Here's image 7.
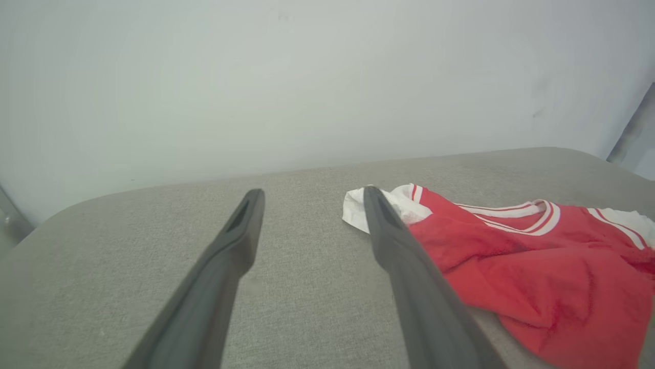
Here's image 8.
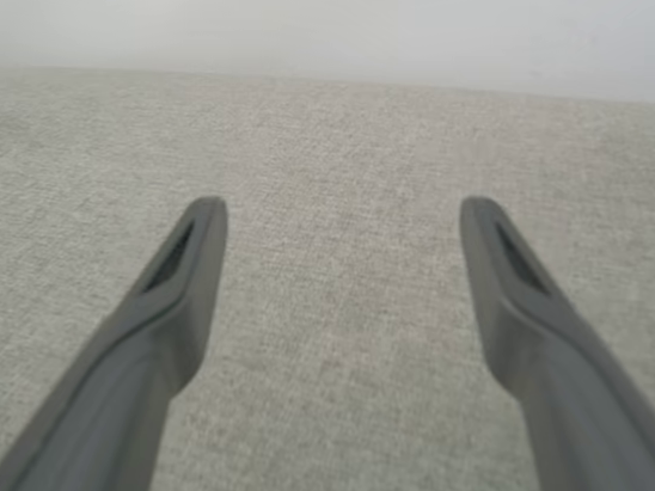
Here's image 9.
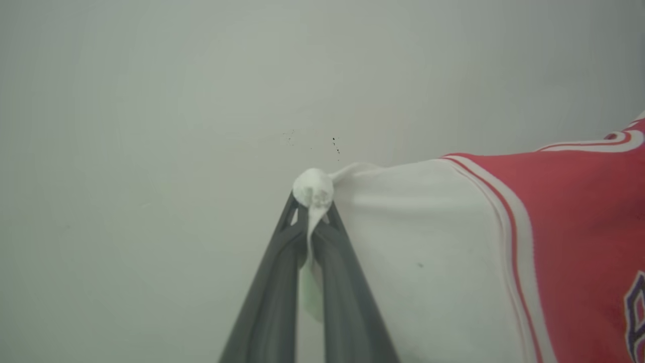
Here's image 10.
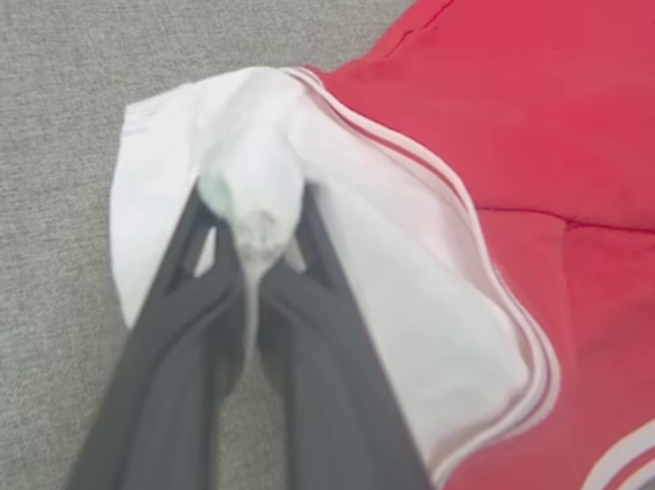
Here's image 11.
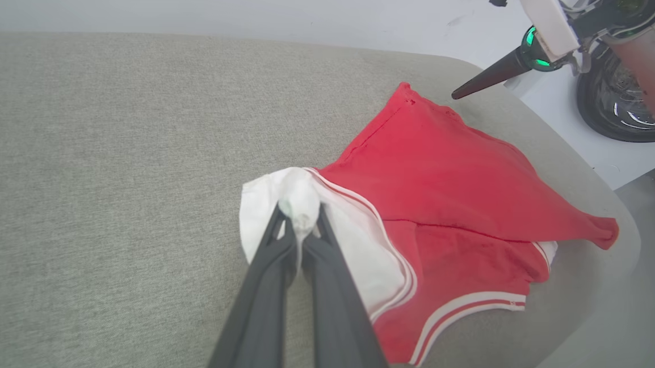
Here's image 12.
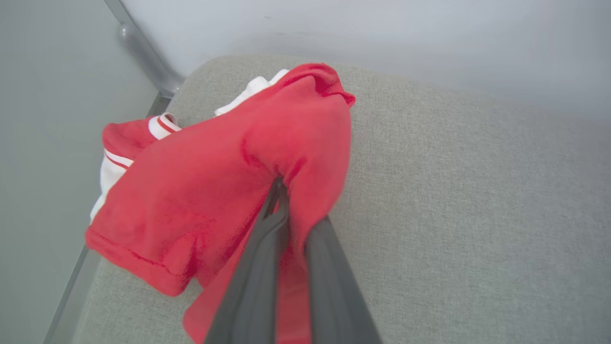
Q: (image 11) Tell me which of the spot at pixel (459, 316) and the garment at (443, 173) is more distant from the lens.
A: the garment at (443, 173)
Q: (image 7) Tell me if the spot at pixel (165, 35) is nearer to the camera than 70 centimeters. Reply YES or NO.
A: YES
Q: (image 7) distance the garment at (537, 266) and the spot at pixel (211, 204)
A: 38.8 centimeters
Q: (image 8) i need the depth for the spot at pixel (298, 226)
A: 20.8 centimeters
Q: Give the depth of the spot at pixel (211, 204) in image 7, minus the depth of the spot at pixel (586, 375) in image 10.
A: 11.5 centimeters
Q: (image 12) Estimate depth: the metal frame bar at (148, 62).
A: 50.2 centimeters
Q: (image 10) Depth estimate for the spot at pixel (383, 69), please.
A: 28.1 centimeters
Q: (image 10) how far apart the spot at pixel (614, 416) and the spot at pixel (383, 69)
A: 14.9 centimeters
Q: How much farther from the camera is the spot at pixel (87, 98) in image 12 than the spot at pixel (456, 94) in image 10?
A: 10.0 centimeters
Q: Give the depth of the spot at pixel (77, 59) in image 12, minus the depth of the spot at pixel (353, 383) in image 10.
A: 28.8 centimeters
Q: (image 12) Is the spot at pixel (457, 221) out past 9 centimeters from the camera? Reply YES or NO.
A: YES
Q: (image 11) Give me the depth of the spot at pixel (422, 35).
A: 77.9 centimeters
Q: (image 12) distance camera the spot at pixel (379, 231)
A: 20.8 centimeters
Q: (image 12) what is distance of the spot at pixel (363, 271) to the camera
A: 19.5 centimeters
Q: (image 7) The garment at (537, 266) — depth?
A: 20.4 centimeters
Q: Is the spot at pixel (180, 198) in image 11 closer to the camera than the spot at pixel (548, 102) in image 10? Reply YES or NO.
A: YES
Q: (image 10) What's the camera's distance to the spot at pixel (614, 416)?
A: 25.1 centimeters
